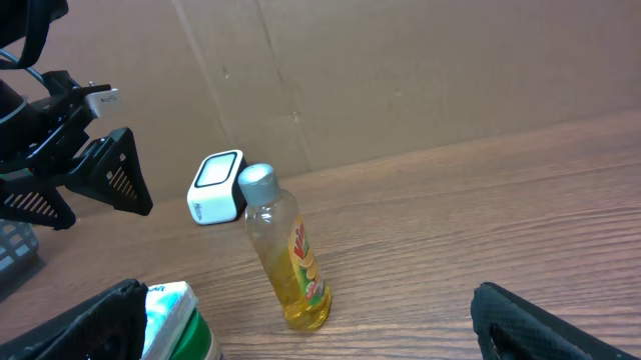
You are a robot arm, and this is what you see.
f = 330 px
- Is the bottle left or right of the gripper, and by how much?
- 3.7 cm left.
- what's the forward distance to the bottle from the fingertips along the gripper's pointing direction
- Approx. 16.0 cm.
